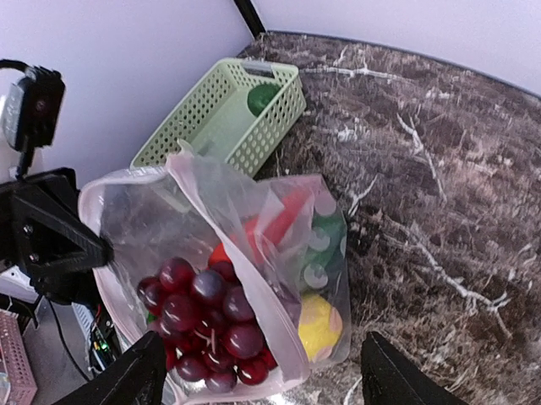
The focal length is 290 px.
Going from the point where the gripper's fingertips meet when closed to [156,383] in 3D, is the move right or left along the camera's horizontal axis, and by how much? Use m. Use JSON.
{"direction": "left", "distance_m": 0.038}

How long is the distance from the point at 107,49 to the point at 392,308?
695 millimetres

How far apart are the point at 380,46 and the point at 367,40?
4.7cm

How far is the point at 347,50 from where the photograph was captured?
539mm

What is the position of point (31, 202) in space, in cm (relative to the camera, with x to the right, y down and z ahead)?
(-14.5, 0.0, 14.2)

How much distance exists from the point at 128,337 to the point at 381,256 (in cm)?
29.7

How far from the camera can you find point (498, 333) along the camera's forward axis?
0.234 meters

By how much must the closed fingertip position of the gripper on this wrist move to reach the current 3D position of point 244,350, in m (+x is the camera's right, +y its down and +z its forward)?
(-0.010, 0.027, 0.048)

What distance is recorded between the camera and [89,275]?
1.549ft

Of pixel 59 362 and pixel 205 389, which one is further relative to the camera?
pixel 59 362

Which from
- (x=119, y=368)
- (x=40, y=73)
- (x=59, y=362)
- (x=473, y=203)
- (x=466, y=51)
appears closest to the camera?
(x=119, y=368)

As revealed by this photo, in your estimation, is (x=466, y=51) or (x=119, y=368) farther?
(x=466, y=51)

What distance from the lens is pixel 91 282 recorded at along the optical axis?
470 millimetres

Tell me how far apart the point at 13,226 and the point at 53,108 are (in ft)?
0.276

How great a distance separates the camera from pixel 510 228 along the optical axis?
27.7 cm

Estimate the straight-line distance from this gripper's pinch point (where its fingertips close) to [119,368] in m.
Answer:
0.050

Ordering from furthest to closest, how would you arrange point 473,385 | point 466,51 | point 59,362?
point 59,362 > point 466,51 > point 473,385

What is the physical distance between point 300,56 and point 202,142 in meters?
0.291

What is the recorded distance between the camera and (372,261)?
34.1cm

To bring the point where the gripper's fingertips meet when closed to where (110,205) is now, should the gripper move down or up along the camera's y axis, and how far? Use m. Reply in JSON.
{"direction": "up", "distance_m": 0.051}

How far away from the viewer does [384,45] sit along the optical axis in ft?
1.692

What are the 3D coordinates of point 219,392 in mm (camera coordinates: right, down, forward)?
(-27, 117, 151)

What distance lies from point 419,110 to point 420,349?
35.4cm

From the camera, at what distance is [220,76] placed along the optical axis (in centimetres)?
56.2

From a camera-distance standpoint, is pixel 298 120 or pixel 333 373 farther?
pixel 298 120

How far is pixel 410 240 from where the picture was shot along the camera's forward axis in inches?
13.07

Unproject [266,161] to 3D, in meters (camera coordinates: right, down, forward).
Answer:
(0.007, -0.070, 0.481)
